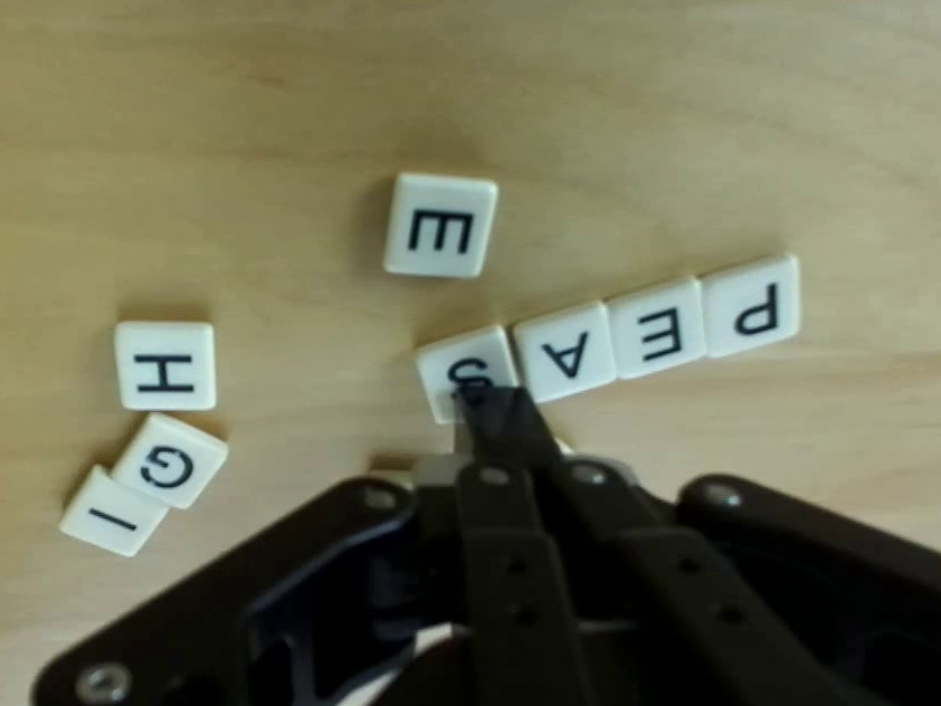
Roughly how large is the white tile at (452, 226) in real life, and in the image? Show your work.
Actual size ≈ 1.9 cm
Edges: (389, 221), (490, 230)
Size in the image = √((490 - 389)² + (230 - 221)²) = 101 px
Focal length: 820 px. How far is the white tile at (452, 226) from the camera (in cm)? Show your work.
Depth = focal length × actual size / size in the image = 820 × 1.9 / 101 = 15.4 cm
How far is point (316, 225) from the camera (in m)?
0.153
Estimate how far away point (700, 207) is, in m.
0.157
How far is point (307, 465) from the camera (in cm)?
18.3
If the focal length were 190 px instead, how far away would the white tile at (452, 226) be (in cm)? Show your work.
Depth = focal length × actual size / size in the image = 190 × 1.9 / 101 = 3.6 cm
